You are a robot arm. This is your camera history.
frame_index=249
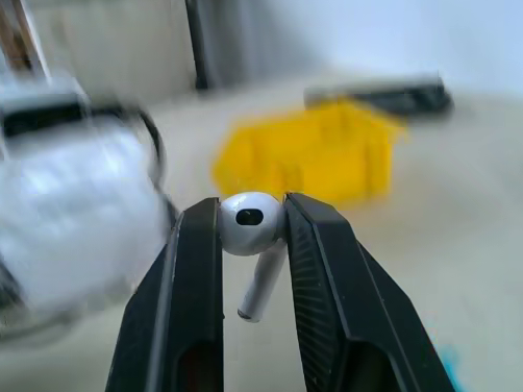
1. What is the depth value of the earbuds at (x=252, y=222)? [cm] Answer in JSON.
{"value_cm": 9.6}
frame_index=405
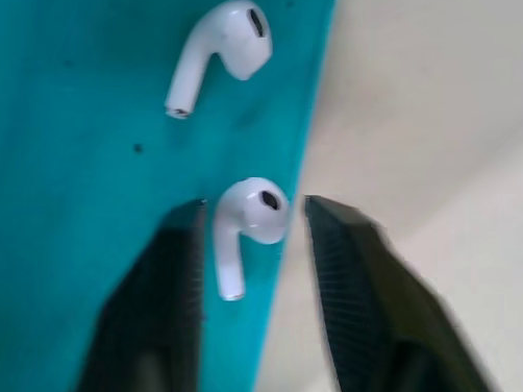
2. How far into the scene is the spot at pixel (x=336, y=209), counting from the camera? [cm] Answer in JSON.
{"value_cm": 9.1}
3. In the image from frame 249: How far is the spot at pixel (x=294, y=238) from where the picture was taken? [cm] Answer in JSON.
{"value_cm": 8.8}
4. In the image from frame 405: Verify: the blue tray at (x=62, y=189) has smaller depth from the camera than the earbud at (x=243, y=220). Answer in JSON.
{"value": true}
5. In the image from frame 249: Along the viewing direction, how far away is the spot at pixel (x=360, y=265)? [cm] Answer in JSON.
{"value_cm": 7.0}
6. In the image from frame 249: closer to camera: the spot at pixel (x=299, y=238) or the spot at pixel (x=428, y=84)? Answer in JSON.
{"value": "spot at pixel (x=299, y=238)"}
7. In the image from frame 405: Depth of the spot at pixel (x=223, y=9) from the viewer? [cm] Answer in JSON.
{"value_cm": 10.1}
